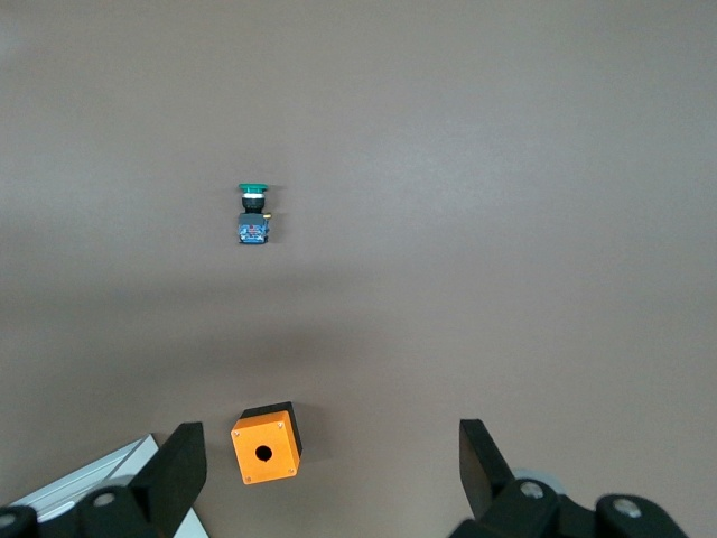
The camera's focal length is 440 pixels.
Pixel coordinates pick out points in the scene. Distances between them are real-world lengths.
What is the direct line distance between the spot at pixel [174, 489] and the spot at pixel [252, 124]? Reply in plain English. A string stretched from the spot at pixel [174, 489] to the spot at pixel [252, 124] would measure 52.8 centimeters.
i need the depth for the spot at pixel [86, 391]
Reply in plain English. By my estimate, the spot at pixel [86, 391] is 62.7 centimeters from the camera.
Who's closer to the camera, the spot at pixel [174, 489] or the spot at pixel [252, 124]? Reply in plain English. The spot at pixel [174, 489] and the spot at pixel [252, 124] differ in depth, and the closer of them is the spot at pixel [174, 489].
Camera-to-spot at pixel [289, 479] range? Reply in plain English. The distance from the camera to the spot at pixel [289, 479] comes out to 64.2 centimeters.
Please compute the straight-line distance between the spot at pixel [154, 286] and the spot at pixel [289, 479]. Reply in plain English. A straight line from the spot at pixel [154, 286] to the spot at pixel [289, 479] would be 34.4 centimeters long.
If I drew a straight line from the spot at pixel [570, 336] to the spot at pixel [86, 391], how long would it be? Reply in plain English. The estimated distance from the spot at pixel [86, 391] to the spot at pixel [570, 336] is 70.1 centimeters.
